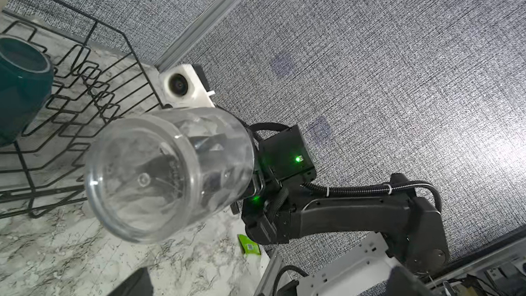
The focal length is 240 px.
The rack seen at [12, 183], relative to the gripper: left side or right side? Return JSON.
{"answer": "left"}
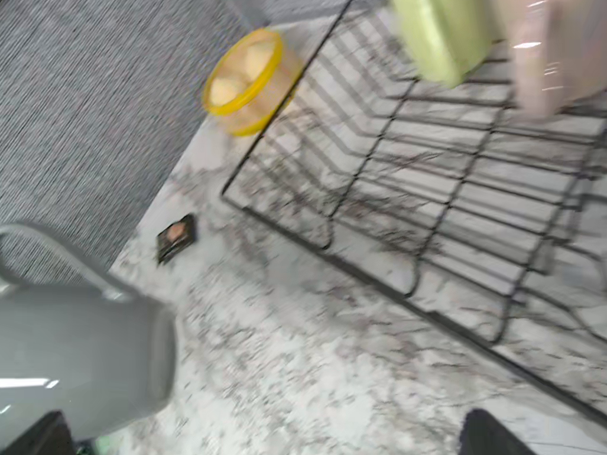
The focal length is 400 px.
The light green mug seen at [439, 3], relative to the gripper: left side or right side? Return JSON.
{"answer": "right"}
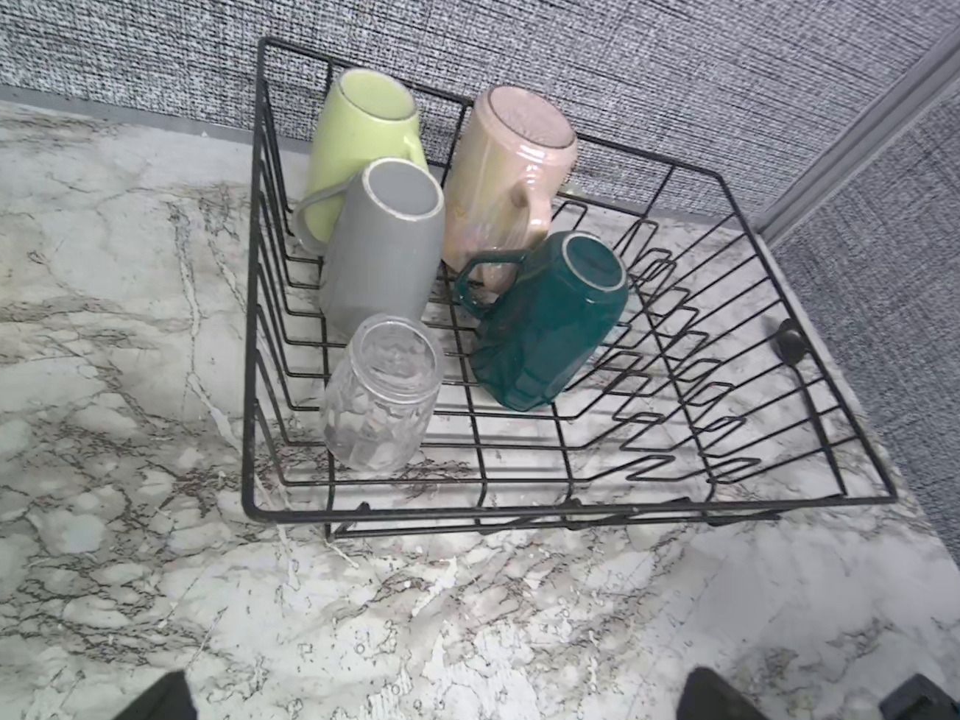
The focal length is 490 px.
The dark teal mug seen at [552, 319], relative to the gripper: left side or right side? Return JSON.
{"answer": "right"}
